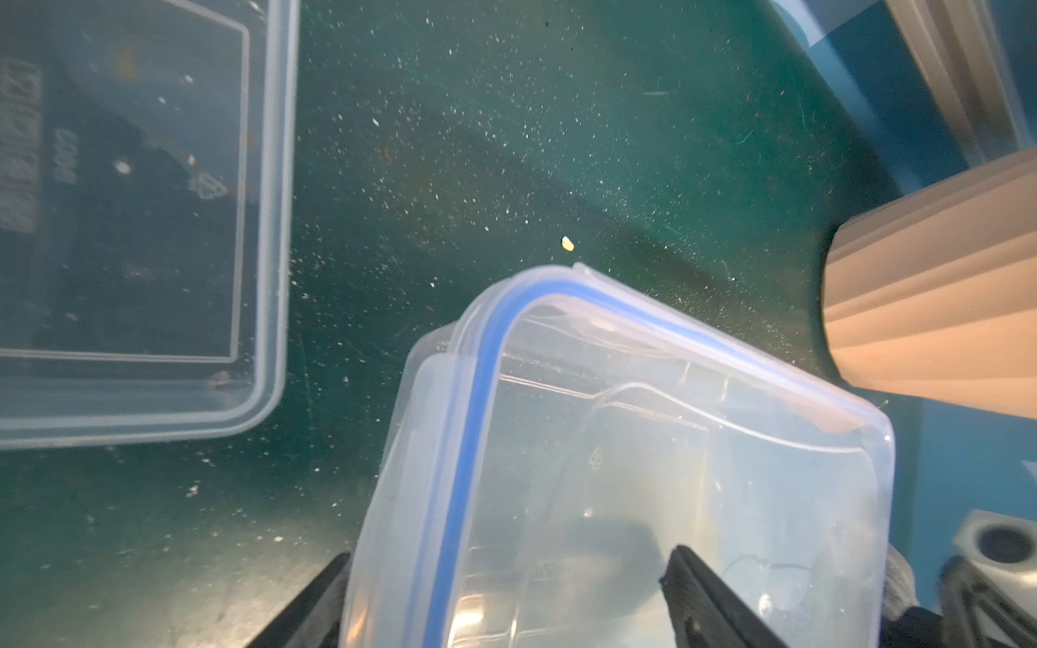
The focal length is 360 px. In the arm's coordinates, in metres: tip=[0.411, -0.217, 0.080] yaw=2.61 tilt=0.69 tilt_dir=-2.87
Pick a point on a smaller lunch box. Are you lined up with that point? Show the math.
Smaller lunch box: pixel (281, 224)
Going straight down, the gripper lands at: (433, 482)
Error right in the picture ≈ -0.054 m
Error up in the picture ≈ 0.092 m
Picture right, in the arm's axes = (cos(yaw), sin(yaw)) = (cos(2.61), sin(2.61)) = (-0.862, 0.507)
Picture up, in the arm's axes = (-sin(yaw), cos(yaw)) = (-0.507, -0.862)
Move = error right * picture right + error up * picture up = -0.054 * (-0.862, 0.507) + 0.092 * (-0.507, -0.862) = (0.000, -0.107) m
New position = tip + move = (0.411, -0.217) + (0.000, -0.107) = (0.411, -0.324) m
Length of the move = sqrt(0.000^2 + (-0.107)^2) = 0.107 m
Lined up (within 0.02 m)? 0.107 >= 0.02, so no
